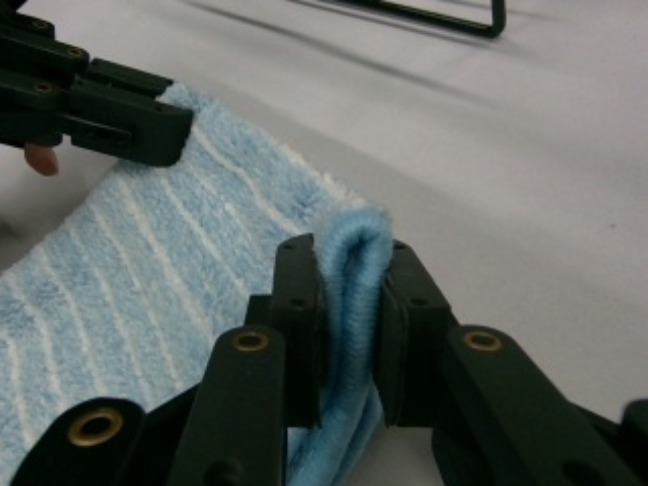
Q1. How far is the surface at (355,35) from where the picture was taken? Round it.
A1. 7 in or so.

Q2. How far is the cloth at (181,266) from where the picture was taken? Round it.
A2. 5 in or so.

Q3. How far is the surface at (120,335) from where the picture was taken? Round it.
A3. 5 in or so.

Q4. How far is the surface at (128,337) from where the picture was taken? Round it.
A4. 5 in or so.

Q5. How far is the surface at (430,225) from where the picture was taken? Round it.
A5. 5 in or so.

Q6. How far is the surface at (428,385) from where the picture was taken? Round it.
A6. 3 in or so.

